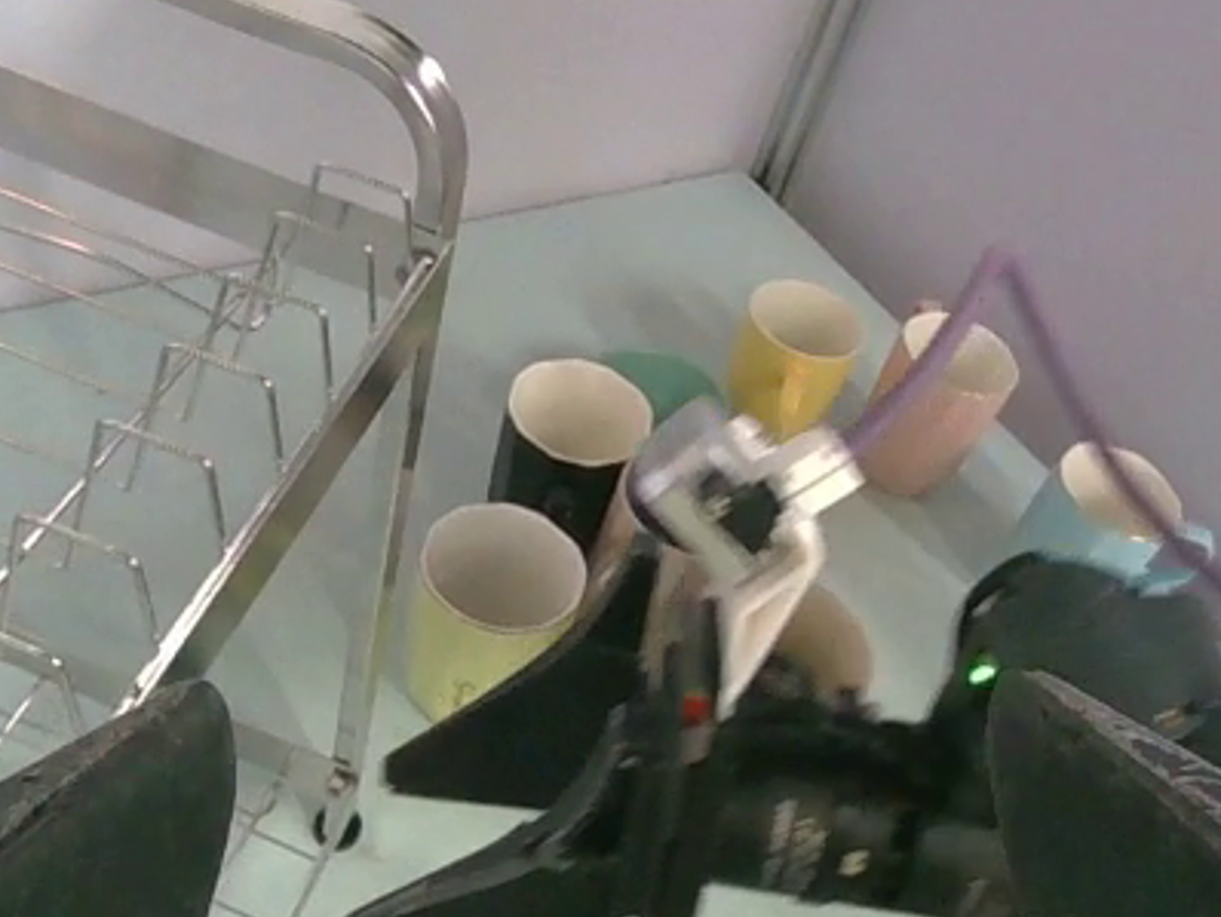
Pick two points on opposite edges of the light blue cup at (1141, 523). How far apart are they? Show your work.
Real span ≈ 12.1 cm
Opposite edges: (1038, 492), (1214, 546)
Span in pixels = √((1214 − 1038)² + (546 − 492)²) = 184 px
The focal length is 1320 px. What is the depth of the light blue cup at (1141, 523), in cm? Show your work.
Distance from the camera = focal length × real span / span in pixels = 1320 × 12.1 / 184 = 86.8 cm
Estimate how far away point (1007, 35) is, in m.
0.968
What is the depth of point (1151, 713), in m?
0.311
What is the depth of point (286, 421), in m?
0.831
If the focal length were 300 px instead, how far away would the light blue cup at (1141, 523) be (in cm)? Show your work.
Distance from the camera = focal length × real span / span in pixels = 300 × 12.1 / 184 = 19.7 cm
